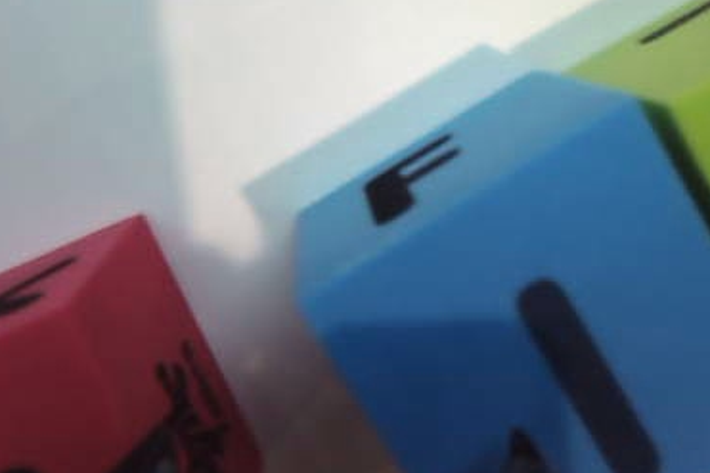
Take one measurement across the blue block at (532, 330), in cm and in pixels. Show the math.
Real size ≈ 4.7 cm
Opposite edges: (378, 426), (702, 226)
Apparent size = √((702 − 378)² + (426 − 226)²) = 381 px
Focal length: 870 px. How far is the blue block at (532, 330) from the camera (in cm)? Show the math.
Distance from the camera = focal length × real size / apparent size = 870 × 4.7 / 381 = 10.7 cm
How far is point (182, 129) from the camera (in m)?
0.15
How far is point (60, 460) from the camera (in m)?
0.10
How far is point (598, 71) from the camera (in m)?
0.14
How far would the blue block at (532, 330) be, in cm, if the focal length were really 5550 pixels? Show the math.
Distance from the camera = focal length × real size / apparent size = 5550 × 4.7 / 381 = 68.5 cm
